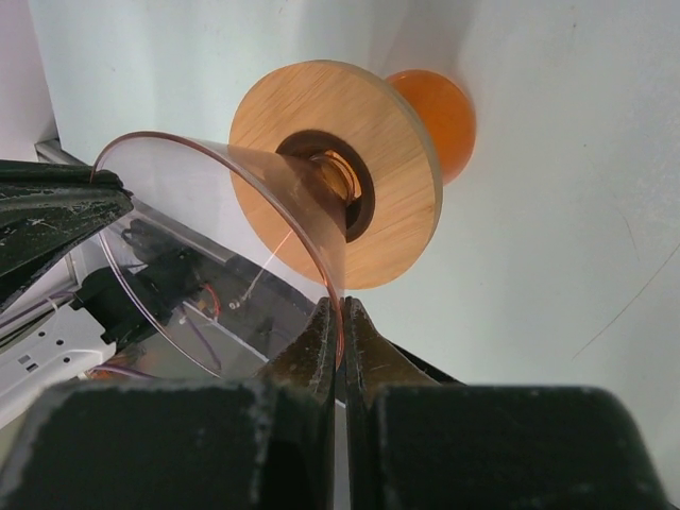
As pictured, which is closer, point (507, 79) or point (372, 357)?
point (372, 357)

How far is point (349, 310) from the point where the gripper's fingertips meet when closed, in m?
0.024

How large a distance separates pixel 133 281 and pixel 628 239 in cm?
30.5

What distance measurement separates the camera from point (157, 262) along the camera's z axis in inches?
7.62

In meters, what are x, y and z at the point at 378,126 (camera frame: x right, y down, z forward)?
(0.015, -0.057, 0.180)

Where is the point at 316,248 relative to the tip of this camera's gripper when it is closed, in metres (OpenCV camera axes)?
(-0.008, -0.020, -0.017)

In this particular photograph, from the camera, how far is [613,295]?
0.995ft

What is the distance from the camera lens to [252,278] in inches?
7.97

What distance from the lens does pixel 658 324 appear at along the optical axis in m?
0.297

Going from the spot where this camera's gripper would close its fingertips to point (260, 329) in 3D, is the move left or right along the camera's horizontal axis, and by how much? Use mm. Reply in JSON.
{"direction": "left", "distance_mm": 38}

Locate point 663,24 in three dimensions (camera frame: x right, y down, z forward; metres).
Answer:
(0.172, -0.125, 0.222)

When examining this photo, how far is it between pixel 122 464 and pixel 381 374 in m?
0.056

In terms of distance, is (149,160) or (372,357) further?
(149,160)

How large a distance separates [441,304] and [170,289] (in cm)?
25.8

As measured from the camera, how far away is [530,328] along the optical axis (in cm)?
35.1

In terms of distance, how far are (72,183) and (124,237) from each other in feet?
0.107

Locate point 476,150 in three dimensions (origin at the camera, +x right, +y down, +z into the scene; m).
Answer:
(0.096, -0.078, 0.303)

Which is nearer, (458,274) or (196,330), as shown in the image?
(196,330)

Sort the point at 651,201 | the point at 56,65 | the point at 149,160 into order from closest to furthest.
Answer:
the point at 149,160 < the point at 651,201 < the point at 56,65

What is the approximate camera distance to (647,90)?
9.36 inches

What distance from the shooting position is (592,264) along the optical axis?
0.300 metres

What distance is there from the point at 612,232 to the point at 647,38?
119 mm

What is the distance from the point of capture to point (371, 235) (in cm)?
21.1

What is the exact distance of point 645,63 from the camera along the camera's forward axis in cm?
23.3

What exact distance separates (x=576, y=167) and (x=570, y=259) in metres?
0.071

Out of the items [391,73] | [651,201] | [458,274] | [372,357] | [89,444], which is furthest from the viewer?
[458,274]

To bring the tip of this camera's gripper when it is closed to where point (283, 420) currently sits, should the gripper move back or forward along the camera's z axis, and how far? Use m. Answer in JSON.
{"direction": "back", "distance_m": 0.110}
